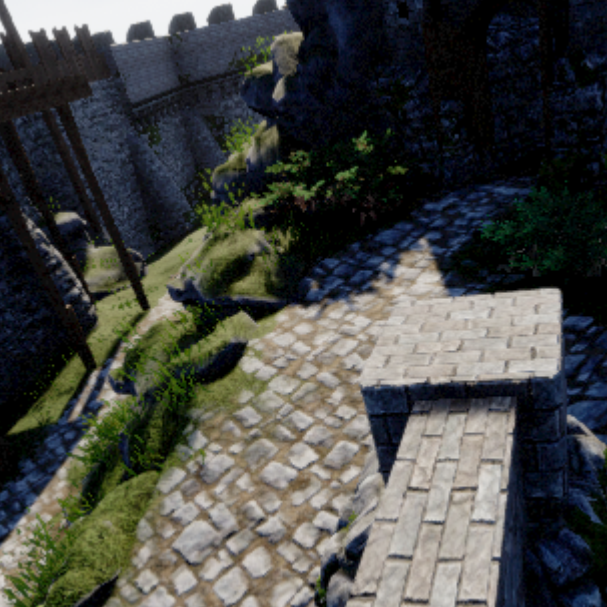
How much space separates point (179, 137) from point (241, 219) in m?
30.3

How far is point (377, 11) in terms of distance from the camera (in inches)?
510

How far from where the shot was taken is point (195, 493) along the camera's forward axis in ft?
23.1

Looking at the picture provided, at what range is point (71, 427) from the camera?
44.7 ft

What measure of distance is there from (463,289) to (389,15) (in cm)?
623

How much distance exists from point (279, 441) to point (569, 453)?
4.25 meters

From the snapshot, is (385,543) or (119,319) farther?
(119,319)

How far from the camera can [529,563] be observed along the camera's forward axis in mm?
2952

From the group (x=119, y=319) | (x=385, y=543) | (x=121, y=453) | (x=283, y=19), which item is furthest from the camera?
(x=283, y=19)

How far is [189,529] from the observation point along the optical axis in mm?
6630

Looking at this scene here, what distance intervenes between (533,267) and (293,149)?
7.47 meters

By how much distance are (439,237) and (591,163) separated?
2.47 metres

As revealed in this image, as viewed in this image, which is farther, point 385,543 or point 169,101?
point 169,101

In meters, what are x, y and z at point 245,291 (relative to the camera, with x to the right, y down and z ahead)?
(-0.91, -0.12, 10.80)

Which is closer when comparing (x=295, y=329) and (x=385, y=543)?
(x=385, y=543)

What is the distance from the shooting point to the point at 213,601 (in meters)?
5.79

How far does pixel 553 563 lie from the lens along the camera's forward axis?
9.60 feet

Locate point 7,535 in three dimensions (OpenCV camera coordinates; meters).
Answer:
(-4.86, 3.88, 10.59)

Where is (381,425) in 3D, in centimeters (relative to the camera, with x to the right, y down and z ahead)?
(41, 65, 326)

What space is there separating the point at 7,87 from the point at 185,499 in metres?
21.5

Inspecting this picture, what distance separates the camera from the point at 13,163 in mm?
25495

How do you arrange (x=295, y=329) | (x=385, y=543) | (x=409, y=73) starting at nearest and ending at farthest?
(x=385, y=543) < (x=295, y=329) < (x=409, y=73)

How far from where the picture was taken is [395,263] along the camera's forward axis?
10170mm
